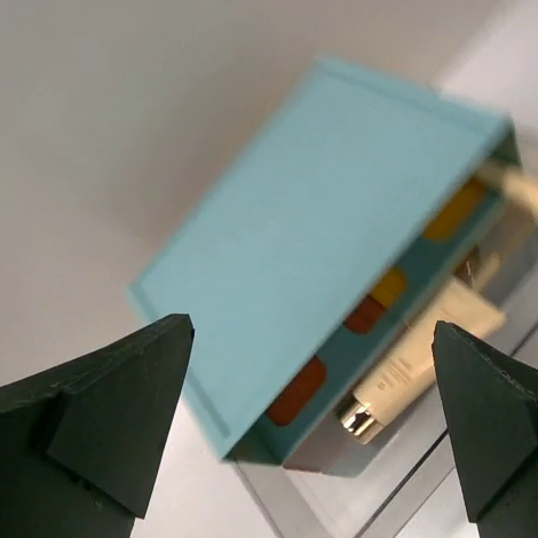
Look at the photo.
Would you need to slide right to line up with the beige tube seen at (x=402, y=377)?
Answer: Yep.
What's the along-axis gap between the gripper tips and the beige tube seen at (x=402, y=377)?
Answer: 77 mm.
